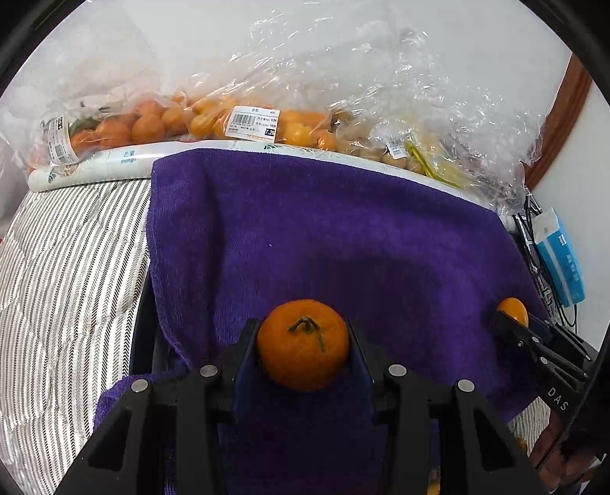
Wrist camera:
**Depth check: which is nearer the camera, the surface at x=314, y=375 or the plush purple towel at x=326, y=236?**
the surface at x=314, y=375

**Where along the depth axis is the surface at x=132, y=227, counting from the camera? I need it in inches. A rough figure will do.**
6 inches

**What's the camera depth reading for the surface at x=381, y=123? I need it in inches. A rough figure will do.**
9 inches

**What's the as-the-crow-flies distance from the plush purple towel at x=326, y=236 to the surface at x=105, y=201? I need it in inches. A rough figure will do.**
8 inches

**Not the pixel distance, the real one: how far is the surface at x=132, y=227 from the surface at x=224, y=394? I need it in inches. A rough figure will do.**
6 inches

